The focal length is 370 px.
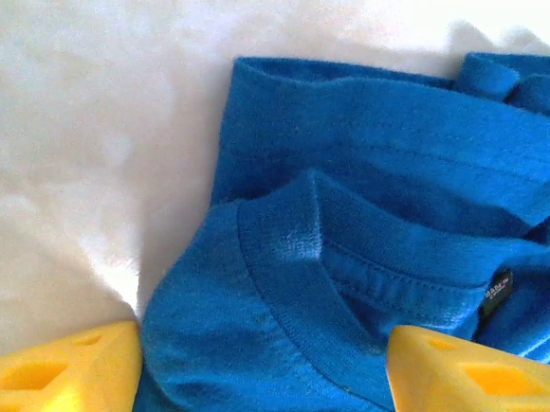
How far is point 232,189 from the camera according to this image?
8.4 centimetres

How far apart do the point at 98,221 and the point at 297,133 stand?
47 millimetres

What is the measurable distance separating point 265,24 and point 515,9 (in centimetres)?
7.8

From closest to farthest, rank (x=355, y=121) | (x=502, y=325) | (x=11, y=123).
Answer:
(x=11, y=123) → (x=355, y=121) → (x=502, y=325)

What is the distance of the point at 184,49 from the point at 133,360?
2.81 inches

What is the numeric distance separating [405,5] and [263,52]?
0.129 ft

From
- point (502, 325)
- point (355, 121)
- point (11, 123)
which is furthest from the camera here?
point (502, 325)

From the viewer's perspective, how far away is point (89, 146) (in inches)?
2.84

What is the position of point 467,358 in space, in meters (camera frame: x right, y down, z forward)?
(0.038, 0.030, 0.073)

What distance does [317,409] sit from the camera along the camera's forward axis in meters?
0.101

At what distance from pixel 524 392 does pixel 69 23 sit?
105mm

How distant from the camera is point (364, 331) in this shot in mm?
93

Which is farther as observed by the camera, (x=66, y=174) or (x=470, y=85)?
(x=470, y=85)

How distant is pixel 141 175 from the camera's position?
79 millimetres

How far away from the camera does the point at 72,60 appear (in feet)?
0.216

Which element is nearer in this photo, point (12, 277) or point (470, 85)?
point (12, 277)

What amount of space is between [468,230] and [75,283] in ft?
0.336

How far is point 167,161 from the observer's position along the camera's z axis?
0.080 metres

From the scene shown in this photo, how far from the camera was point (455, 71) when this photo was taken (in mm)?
106

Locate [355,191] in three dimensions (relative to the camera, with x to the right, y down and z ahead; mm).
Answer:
(20, -3, 92)

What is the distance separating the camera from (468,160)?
0.321 feet

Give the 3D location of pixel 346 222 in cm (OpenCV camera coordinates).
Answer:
(1.7, 0.4, 9.0)
